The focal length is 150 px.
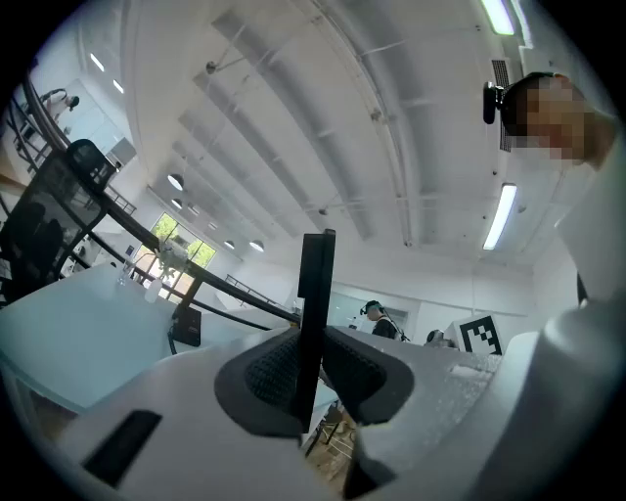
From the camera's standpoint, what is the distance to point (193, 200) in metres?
5.393

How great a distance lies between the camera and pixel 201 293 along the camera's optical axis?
5.653m

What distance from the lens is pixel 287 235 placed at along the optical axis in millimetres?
6119

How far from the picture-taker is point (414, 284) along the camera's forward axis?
9.169ft

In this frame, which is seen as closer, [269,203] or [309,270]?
[309,270]

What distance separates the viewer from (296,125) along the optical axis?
6.877 feet

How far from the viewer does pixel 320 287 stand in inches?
4.15

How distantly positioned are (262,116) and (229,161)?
83.17 inches

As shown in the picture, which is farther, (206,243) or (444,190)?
(206,243)

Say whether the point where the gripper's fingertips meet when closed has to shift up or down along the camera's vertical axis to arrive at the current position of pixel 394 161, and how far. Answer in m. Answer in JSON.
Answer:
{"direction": "up", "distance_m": 1.412}

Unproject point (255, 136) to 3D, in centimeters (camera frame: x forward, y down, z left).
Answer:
(285.2, -272.1, 135.1)

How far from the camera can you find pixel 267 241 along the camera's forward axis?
7034mm

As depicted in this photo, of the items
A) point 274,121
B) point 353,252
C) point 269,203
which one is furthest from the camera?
point 269,203

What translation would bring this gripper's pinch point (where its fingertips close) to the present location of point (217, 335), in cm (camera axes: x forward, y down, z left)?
(60.7, 44.4, 57.1)

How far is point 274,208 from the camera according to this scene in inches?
200.00

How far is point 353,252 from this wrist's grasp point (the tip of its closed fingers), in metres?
4.187

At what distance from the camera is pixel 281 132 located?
2.569 meters

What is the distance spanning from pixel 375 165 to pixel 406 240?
1.814 meters

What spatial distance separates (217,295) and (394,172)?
789.1cm

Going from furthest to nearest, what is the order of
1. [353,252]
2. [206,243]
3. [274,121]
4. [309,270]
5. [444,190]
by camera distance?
1. [206,243]
2. [353,252]
3. [274,121]
4. [444,190]
5. [309,270]

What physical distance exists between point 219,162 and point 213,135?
830 millimetres

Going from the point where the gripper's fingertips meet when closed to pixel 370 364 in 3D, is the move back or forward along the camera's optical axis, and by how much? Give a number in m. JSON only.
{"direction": "back", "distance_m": 0.050}

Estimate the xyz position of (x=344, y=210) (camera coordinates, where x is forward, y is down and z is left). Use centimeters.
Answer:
(335.1, -94.9, -74.6)

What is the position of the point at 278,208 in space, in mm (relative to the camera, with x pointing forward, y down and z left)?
(5014, -1494, 1218)

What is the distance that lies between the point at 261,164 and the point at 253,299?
372.8 centimetres

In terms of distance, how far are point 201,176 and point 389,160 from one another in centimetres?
571.6
